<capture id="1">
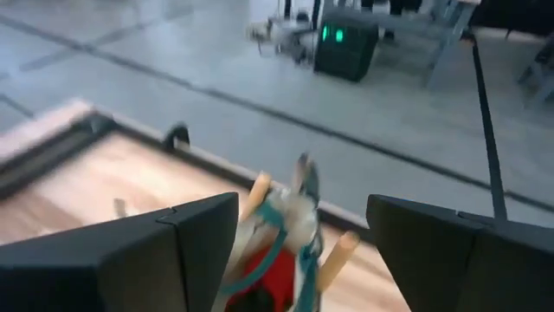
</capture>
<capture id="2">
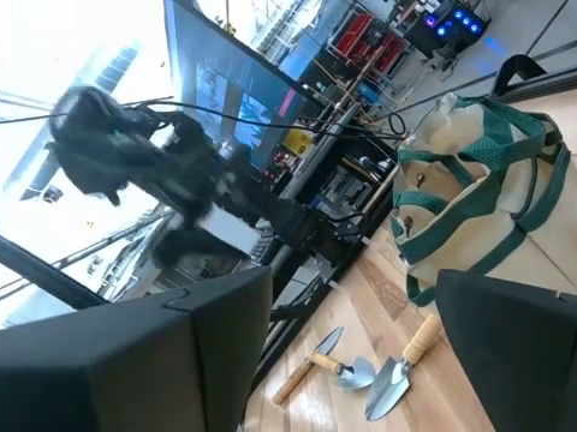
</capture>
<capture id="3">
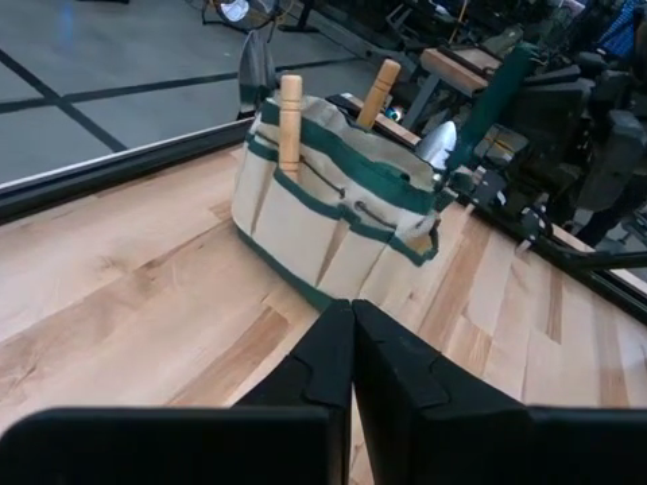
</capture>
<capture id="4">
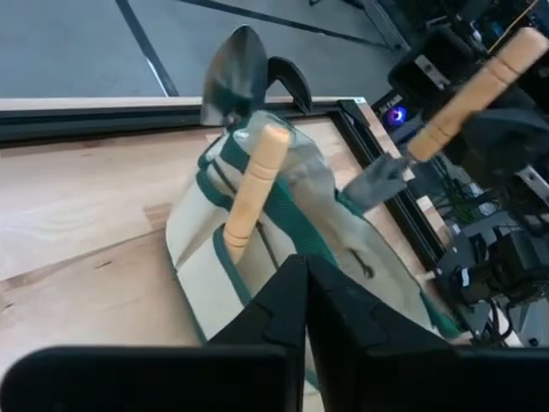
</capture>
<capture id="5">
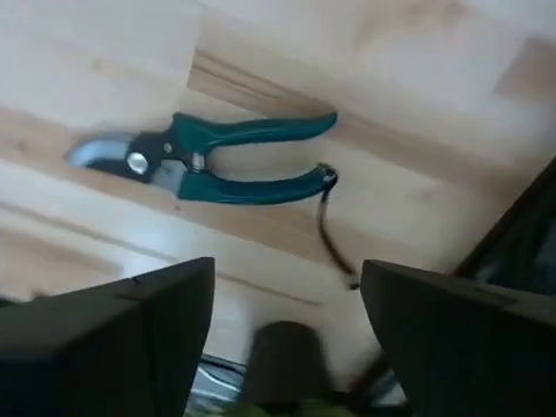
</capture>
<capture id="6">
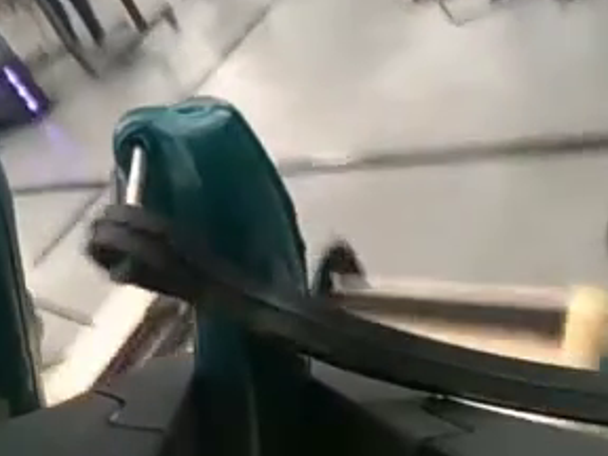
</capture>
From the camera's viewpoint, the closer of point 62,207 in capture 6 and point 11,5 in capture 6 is point 62,207 in capture 6.
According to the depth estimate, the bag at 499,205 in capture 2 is 22 centimeters from the camera.
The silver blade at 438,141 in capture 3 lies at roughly 47 centimeters from the camera.
